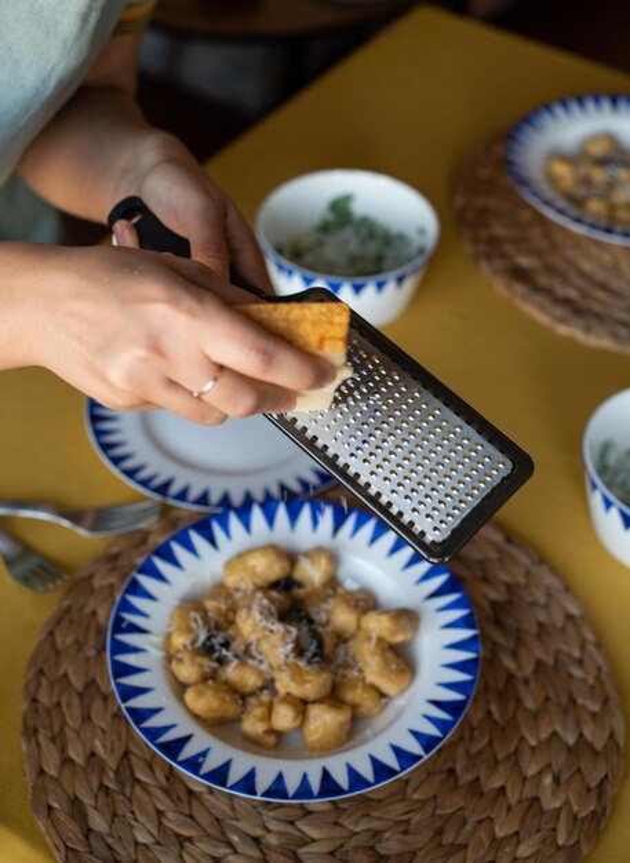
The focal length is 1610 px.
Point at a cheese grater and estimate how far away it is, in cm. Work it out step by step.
Location: (390, 430)
Edges: (130, 199), (490, 513)
Size in the image = √((490 − 130)² + (513 − 199)²) = 478 px
True size ≈ 27.5 cm
Depth = focal length × true size ÷ size in the image = 1610 × 27.5 ÷ 478 = 92.6 cm
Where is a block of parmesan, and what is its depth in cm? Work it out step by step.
Location: (309, 338)
Edges: (284, 303), (339, 383)
Size in the image = √((339 − 284)² + (383 − 303)²) = 97 px
True size ≈ 5.0 cm
Depth = focal length × true size ÷ size in the image = 1610 × 5.0 ÷ 97 = 83.0 cm
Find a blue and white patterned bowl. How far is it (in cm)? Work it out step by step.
Location: (356, 567)
Edges: (108, 644), (477, 663)
Size in the image = √((477 − 108)² + (663 − 644)²) = 369 px
True size ≈ 22.2 cm
Depth = focal length × true size ÷ size in the image = 1610 × 22.2 ÷ 369 = 96.9 cm
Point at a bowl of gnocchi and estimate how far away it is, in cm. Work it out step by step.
Location: (292, 652)
Edges: (108, 641), (477, 663)
Size in the image = √((477 − 108)² + (663 − 641)²) = 370 px
True size ≈ 22.3 cm
Depth = focal length × true size ÷ size in the image = 1610 × 22.3 ÷ 370 = 97.0 cm
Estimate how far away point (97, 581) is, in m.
1.022
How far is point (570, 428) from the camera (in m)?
1.141
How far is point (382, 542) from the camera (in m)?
1.027
